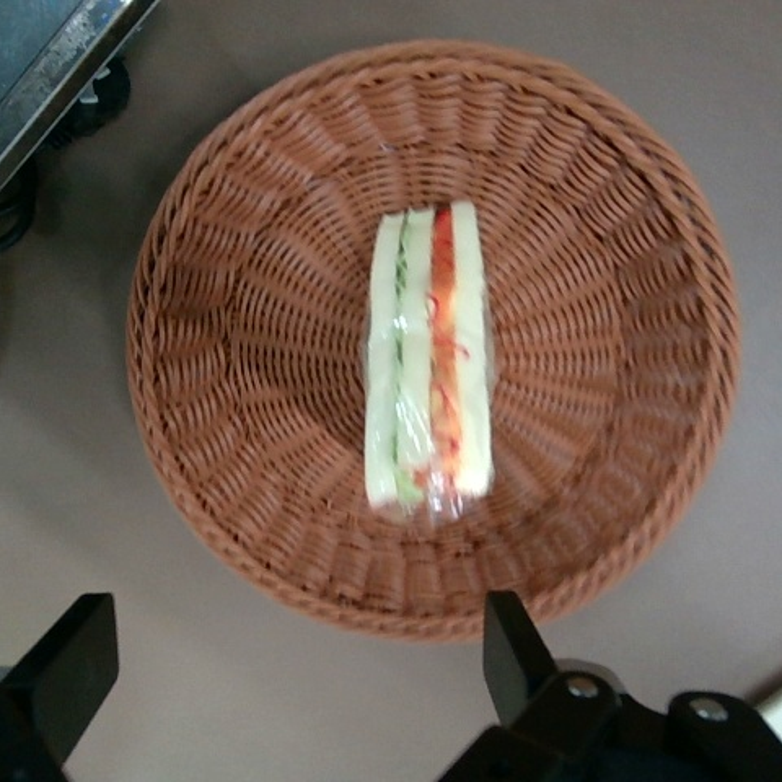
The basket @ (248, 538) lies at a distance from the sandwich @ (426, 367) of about 152 millimeters.
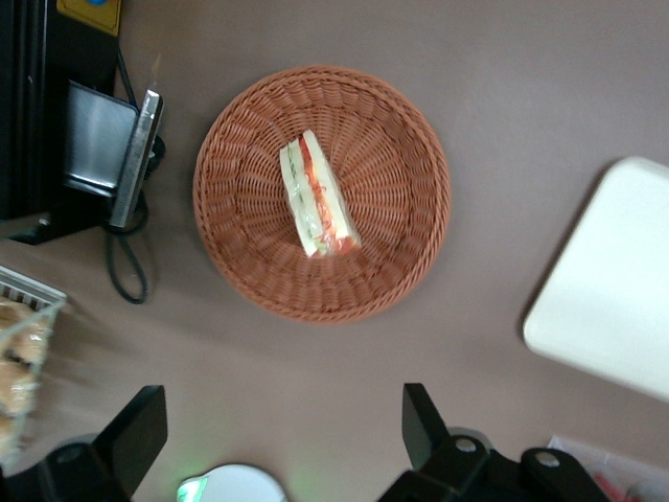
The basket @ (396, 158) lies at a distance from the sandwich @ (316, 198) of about 126 millimeters.
